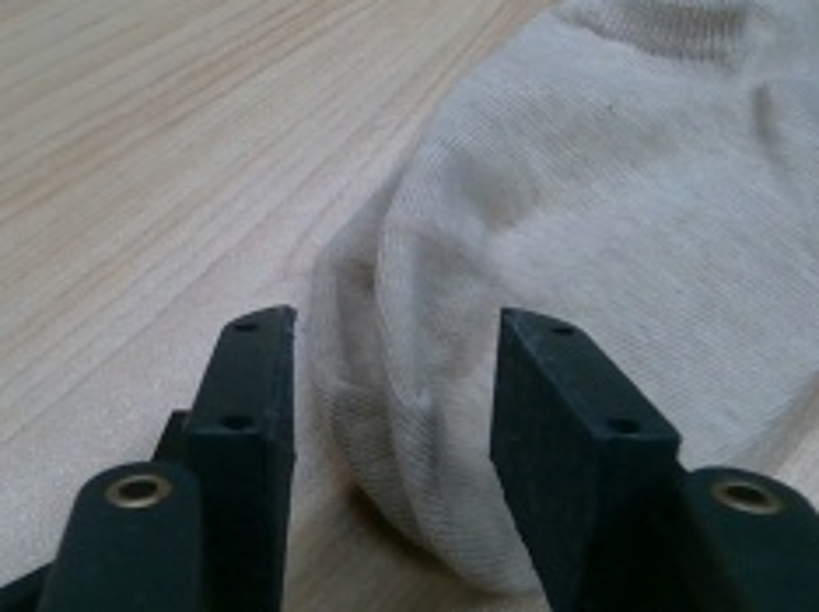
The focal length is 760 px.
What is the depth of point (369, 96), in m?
0.174
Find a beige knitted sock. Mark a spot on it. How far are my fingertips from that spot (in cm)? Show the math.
Where the fingertips would meet: pixel (387, 379), depth ≈ 11.4 cm
Beige knitted sock: pixel (680, 180), depth ≈ 14.7 cm
Ahead = object depth - fingertip depth = 14.7 - 11.4 = 3.3 cm
Right of the fingertips ≈ 6.0 cm
Down from the fingertips ≈ -3.7 cm
Distance = √(ahead² + right² + down²) = √(3.3² + 6.0² + (-3.7)²) = 7.8 cm
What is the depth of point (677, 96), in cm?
15.5
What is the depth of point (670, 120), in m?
0.152
